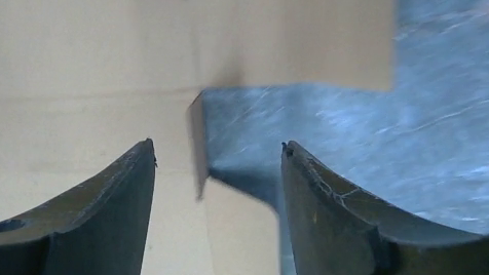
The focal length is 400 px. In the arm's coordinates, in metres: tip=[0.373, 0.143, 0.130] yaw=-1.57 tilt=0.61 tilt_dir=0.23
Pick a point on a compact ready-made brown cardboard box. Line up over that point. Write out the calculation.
Compact ready-made brown cardboard box: at (51, 45)
Where the gripper would land: (246, 79)
Gap right in the image ≈ -0.134 m
Gap up in the image ≈ 0.020 m
Image right, in the arm's axes = (cos(yaw), sin(yaw)) = (cos(-1.57), sin(-1.57)) = (0.001, -1.000)
Image up, in the arm's axes = (-sin(yaw), cos(yaw)) = (1.000, 0.001)
Move = gap right · image right + gap up · image up = -0.134 · (0.001, -1.000) + 0.020 · (1.000, 0.001) = (0.020, 0.134) m
New position = tip + move = (0.373, 0.143) + (0.020, 0.134) = (0.393, 0.277) m
Distance to move = √(0.020² + 0.134²) = 0.135 m
Lined up before the move (within 0.02 m)? 0.135 ≥ 0.02, so no
